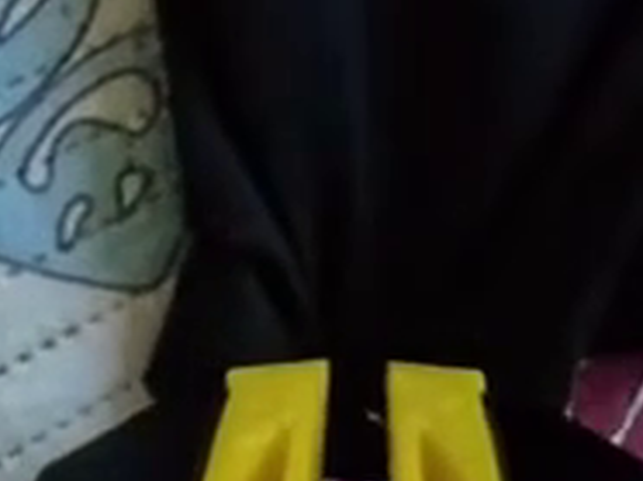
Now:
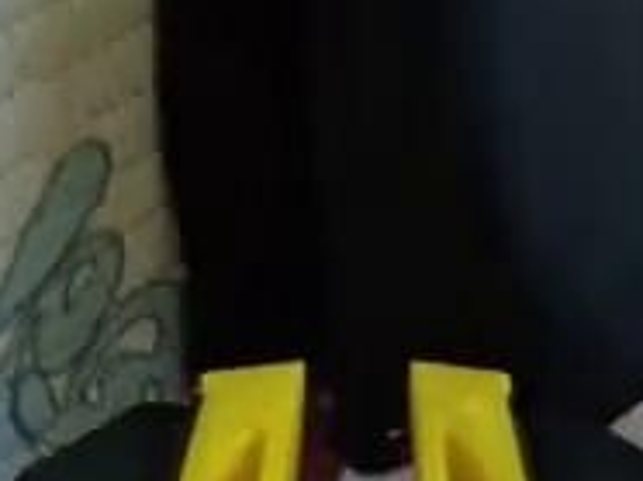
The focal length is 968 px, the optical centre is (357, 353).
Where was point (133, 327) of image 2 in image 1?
[106, 86]
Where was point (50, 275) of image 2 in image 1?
out of view
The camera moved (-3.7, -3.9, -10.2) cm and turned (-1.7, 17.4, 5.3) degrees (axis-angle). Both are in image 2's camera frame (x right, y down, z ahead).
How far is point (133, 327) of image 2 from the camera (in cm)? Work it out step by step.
Same point in image 1: (106, 86)
Lens distortion: too large to triangulate
Depth by eye ≈ 24.2 cm
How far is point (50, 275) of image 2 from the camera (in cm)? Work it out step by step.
Same point in image 1: out of view, so can't triangulate
Depth by eye ≈ 22.2 cm
